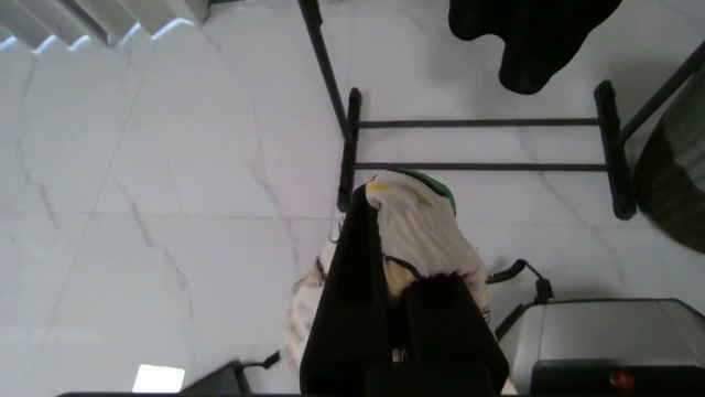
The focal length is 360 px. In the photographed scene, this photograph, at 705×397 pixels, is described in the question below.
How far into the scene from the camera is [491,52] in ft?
3.733

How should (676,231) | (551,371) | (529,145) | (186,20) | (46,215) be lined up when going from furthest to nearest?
(186,20)
(46,215)
(529,145)
(676,231)
(551,371)

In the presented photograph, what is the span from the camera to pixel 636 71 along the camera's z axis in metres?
1.034

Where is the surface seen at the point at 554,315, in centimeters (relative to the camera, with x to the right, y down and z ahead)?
(34.9, 19.7, 60.5)

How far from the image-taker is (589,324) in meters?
0.591

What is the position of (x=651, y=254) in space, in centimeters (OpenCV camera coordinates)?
(72.1, 12.9, 84.6)

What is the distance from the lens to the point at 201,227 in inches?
41.89

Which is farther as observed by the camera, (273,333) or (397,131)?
(397,131)

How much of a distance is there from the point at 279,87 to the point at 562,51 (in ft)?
2.871

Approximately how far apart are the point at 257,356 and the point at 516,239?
717 millimetres

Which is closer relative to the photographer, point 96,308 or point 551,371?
point 551,371

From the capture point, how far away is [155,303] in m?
0.994

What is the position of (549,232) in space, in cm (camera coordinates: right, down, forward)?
(50.6, 8.1, 90.4)

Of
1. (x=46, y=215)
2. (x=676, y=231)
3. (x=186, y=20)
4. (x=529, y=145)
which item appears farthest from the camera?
(x=186, y=20)

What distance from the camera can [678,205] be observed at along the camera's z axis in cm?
77.7

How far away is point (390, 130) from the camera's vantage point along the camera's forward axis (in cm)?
108.8

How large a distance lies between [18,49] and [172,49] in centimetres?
74.0

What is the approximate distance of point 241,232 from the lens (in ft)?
3.404

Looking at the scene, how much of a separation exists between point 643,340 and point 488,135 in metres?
0.623

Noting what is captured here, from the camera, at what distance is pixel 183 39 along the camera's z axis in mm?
1387

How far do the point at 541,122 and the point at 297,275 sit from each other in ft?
2.640

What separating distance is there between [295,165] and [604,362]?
0.856m

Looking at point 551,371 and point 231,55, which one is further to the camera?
point 231,55
